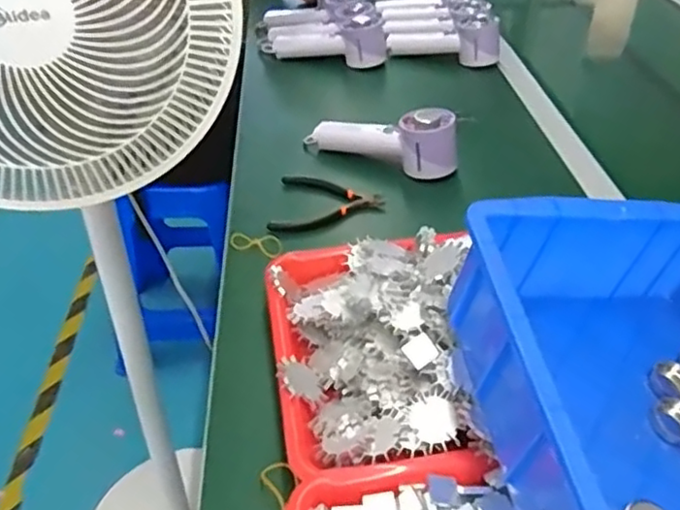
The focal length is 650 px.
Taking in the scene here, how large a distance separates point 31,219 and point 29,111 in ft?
6.721

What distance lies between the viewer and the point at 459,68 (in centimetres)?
104.5

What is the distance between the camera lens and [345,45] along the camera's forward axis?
3.351 ft

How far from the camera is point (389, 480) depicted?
0.422 meters

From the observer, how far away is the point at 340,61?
3.469 ft

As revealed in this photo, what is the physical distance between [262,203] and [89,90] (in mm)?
247

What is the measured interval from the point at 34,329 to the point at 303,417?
2351 mm

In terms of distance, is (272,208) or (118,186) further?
(272,208)

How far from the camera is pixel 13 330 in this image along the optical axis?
250.1 cm

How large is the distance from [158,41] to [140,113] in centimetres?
6.6

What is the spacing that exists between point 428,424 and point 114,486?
3.200 feet

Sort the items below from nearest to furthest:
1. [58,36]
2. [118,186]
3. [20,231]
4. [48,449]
[58,36] → [118,186] → [48,449] → [20,231]

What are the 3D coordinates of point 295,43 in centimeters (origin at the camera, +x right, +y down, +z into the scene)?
(-7.0, -33.8, 106.1)

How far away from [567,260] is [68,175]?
1.467 ft

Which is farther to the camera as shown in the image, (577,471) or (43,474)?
(43,474)

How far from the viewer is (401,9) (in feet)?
3.845

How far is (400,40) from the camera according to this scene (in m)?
1.063

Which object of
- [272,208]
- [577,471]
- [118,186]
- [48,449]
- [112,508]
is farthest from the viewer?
[48,449]

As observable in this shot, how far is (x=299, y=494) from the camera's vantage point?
0.412 meters

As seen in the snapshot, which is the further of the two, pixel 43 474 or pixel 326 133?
pixel 43 474

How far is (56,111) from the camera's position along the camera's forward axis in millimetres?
575

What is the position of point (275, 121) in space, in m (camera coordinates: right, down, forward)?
(-0.087, -0.181, 0.900)

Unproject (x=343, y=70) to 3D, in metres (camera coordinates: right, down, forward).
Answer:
(0.007, -0.295, 1.058)
